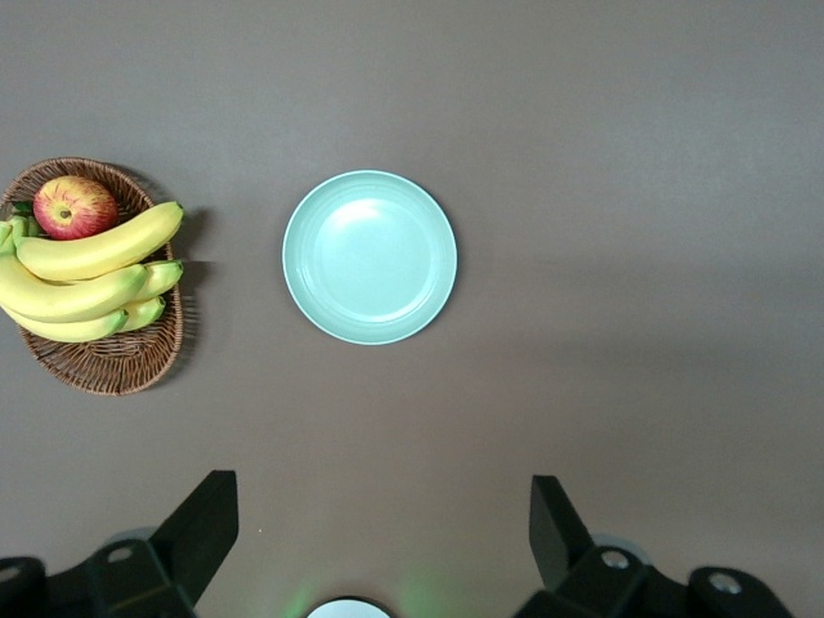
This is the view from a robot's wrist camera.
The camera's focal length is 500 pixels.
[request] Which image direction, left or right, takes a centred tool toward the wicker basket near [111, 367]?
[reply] left
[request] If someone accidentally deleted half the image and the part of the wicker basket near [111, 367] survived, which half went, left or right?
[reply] right
